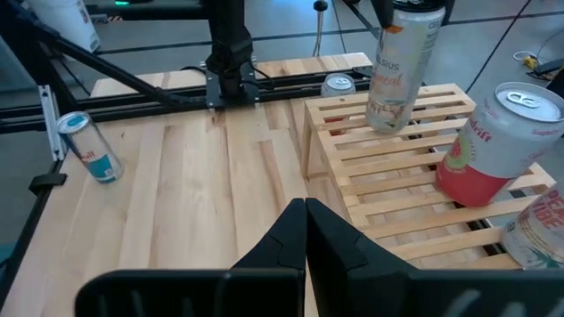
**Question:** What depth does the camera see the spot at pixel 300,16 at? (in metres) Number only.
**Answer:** 3.154

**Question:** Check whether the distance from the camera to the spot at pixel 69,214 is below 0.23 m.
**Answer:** nope

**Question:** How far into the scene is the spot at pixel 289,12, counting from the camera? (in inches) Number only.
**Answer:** 126.9

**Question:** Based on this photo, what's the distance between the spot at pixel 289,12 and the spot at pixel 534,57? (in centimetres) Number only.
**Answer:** 238.0

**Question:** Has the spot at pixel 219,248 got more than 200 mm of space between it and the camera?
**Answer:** yep

